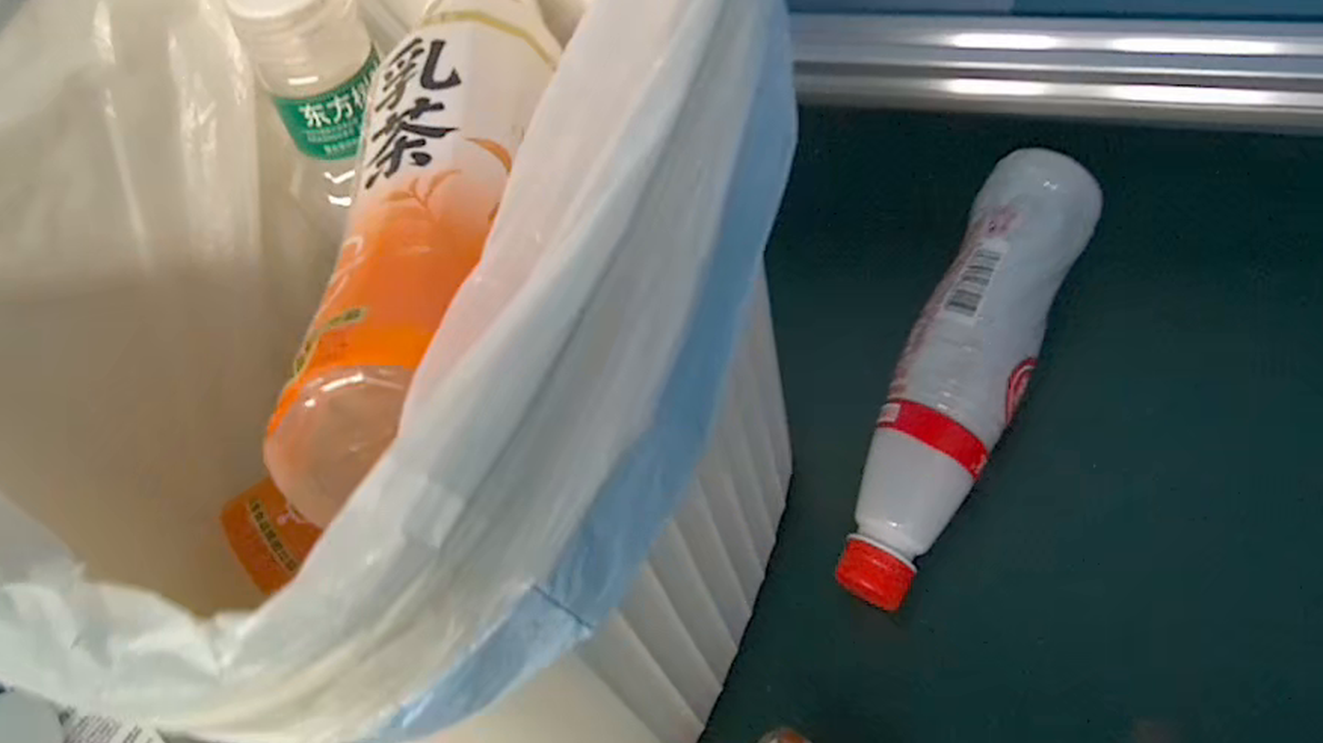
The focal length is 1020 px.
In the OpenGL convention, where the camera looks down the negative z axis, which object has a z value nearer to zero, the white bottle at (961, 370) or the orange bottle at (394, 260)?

The orange bottle

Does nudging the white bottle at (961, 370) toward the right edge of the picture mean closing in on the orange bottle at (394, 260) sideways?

No

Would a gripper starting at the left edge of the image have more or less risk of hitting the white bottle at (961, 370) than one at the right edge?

Less

